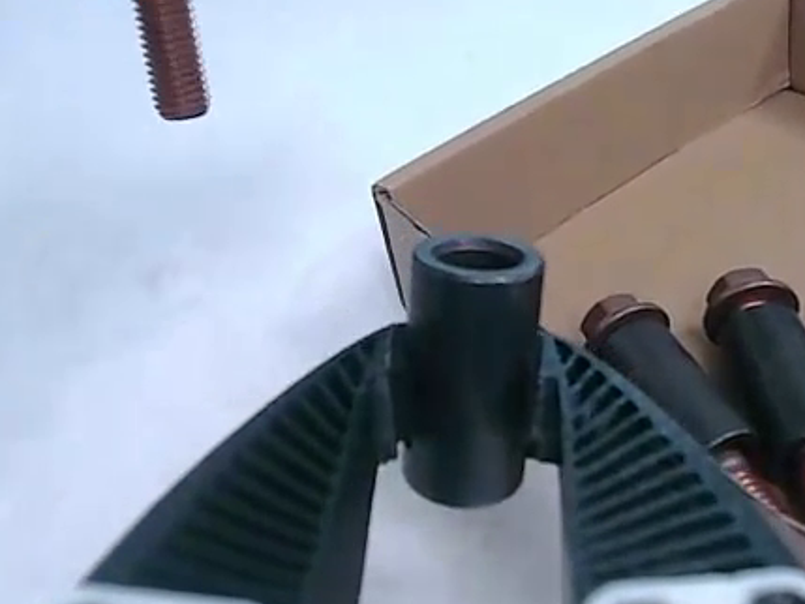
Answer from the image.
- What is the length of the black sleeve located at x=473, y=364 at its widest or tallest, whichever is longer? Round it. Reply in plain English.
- close to 4 cm
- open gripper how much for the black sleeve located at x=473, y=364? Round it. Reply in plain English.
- About 2 cm.
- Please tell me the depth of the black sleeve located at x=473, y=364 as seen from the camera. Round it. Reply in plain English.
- The black sleeve located at x=473, y=364 sits about 12 cm away.
